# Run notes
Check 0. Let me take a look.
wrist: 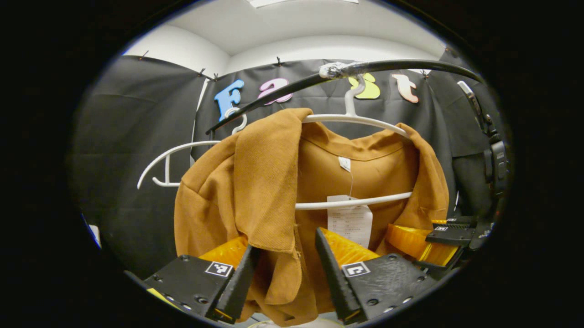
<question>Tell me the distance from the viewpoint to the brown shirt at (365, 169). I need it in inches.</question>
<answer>6.0 inches</answer>
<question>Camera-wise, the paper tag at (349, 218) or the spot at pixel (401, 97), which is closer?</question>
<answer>the paper tag at (349, 218)</answer>
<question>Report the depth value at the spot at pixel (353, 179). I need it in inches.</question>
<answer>5.9 inches</answer>
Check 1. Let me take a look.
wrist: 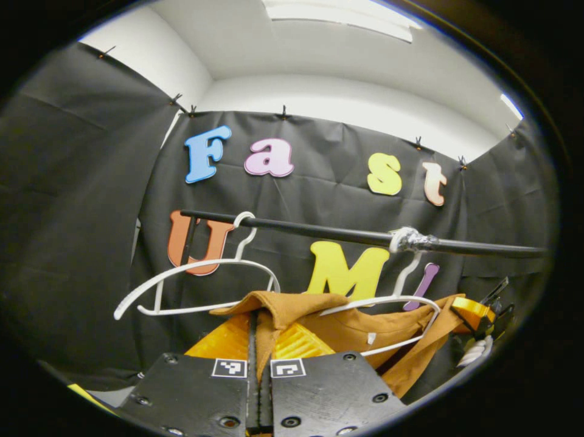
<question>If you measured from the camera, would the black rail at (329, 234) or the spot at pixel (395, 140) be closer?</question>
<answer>the black rail at (329, 234)</answer>
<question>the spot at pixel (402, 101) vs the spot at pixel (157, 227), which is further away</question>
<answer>the spot at pixel (402, 101)</answer>
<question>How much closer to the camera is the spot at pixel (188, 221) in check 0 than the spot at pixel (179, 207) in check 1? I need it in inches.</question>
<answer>26.3 inches</answer>
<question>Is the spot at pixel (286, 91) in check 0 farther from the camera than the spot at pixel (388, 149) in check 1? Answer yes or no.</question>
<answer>no</answer>
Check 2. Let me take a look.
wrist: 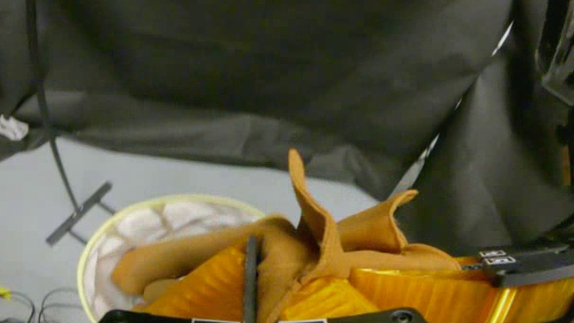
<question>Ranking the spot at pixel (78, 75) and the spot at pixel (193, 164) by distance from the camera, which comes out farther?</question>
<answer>the spot at pixel (193, 164)</answer>
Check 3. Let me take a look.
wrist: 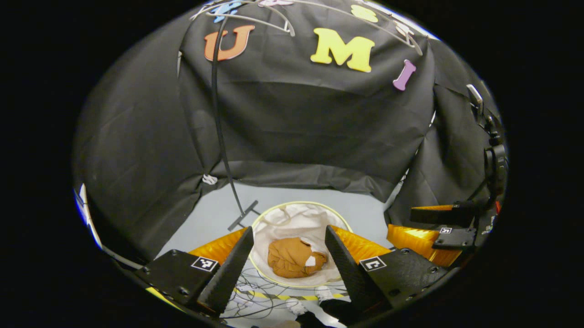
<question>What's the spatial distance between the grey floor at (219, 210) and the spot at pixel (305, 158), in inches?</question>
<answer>32.5 inches</answer>
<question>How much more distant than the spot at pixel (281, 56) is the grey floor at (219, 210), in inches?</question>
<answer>19.6 inches</answer>
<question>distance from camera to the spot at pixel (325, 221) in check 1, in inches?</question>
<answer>30.5 inches</answer>
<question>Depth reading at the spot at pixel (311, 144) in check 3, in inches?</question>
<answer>37.2 inches</answer>
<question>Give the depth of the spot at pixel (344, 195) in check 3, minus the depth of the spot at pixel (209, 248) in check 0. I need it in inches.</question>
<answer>42.1 inches</answer>
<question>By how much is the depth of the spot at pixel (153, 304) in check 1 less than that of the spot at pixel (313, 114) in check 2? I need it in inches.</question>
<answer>16.2 inches</answer>
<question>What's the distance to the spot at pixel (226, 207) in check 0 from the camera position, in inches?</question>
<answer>4.4 inches</answer>
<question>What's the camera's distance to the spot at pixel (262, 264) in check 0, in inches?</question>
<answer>4.1 inches</answer>
